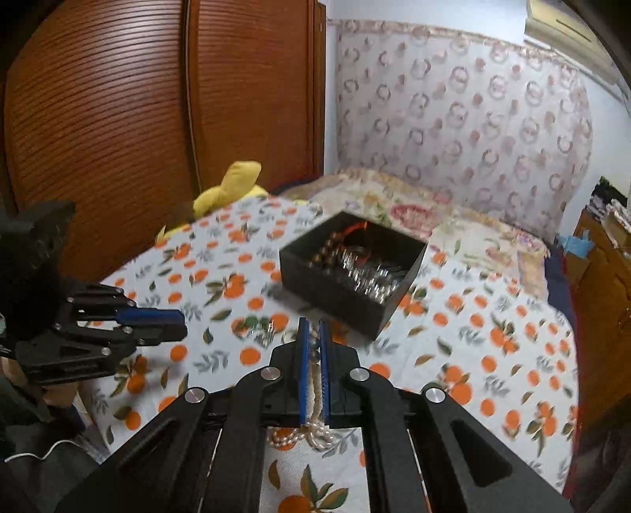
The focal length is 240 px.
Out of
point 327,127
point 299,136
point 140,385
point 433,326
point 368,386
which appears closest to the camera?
point 368,386

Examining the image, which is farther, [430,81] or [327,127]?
[327,127]

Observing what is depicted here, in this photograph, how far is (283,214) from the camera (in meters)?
0.448

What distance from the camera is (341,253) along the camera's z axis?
30.8 cm

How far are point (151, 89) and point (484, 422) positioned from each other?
108.8 centimetres

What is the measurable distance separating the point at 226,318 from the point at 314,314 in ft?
0.324

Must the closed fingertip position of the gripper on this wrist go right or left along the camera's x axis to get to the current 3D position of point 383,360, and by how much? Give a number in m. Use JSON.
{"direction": "right", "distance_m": 0.066}

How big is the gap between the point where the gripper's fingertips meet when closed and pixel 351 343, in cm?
11.8

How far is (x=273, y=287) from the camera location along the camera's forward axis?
11.66 inches

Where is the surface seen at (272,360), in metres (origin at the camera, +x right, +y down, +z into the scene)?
(-0.016, 0.036, 0.089)

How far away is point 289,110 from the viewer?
103.3 cm

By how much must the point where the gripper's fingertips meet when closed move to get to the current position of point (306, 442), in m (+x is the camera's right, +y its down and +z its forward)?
(-0.007, 0.104, 0.028)

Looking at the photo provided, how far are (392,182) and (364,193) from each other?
28.3 centimetres

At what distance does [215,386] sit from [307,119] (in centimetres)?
134.0

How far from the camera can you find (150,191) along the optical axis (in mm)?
699

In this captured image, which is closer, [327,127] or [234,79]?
[234,79]

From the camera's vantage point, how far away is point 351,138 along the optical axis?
2038mm

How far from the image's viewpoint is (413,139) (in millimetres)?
1718

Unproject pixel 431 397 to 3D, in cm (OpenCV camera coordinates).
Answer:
(3.8, 4.2, 6.3)

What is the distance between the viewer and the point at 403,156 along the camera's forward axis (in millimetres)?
1849

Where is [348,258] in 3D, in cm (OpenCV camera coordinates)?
(4.0, -0.9, 28.3)

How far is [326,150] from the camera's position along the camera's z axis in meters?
2.153

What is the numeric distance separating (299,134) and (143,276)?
3.729 feet

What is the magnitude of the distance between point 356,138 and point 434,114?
0.779 metres

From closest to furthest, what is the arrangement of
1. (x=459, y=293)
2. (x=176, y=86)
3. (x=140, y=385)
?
(x=140, y=385) < (x=459, y=293) < (x=176, y=86)

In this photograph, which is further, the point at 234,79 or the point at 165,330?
the point at 234,79

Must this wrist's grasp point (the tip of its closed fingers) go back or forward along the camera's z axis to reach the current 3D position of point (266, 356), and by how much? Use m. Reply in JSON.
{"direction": "forward", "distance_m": 0.093}
